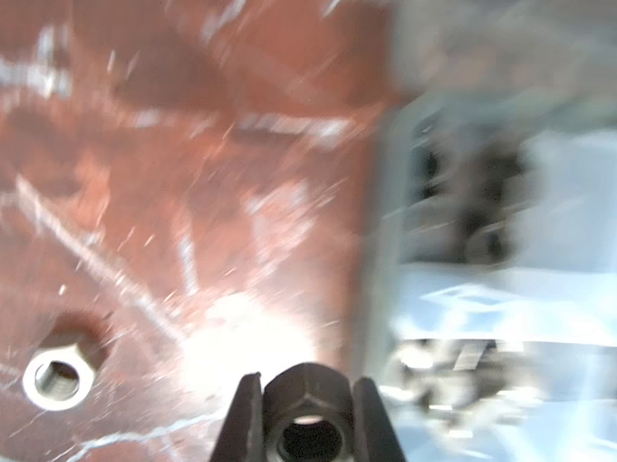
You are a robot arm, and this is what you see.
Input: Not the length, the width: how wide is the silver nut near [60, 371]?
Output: Maybe 25 mm.
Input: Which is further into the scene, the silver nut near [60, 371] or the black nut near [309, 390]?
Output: The farther one is the silver nut.
